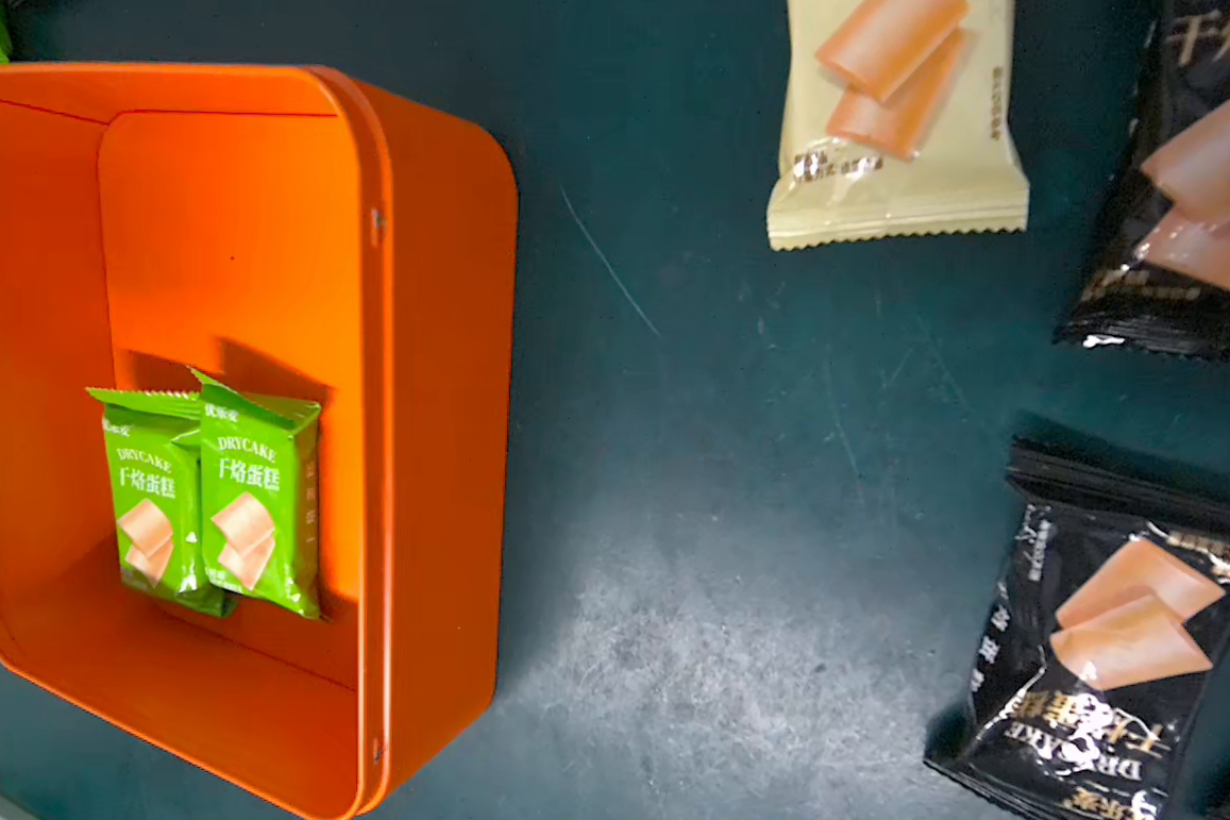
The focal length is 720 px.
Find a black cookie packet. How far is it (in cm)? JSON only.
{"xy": [1134, 562], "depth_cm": 15.0}
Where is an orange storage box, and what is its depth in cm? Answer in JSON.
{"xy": [263, 226], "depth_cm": 24.8}
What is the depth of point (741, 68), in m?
0.178
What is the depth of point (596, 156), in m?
0.197
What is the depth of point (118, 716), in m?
0.239
